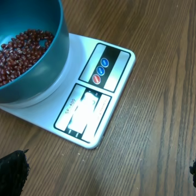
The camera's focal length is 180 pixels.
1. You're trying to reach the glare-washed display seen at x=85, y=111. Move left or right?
Left.
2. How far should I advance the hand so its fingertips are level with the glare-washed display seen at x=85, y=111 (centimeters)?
13.2 centimeters.
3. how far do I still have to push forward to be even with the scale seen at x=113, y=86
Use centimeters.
15.6 centimeters.
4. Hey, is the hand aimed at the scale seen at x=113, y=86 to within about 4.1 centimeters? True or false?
True.
